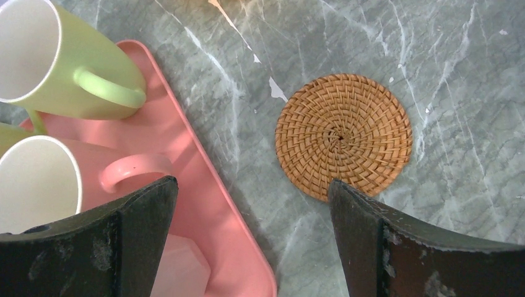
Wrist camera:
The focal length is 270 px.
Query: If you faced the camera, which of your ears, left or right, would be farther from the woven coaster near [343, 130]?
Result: right
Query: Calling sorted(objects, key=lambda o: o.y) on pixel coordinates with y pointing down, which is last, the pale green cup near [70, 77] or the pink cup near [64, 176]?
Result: the pink cup
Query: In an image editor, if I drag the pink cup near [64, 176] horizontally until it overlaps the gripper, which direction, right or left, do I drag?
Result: right
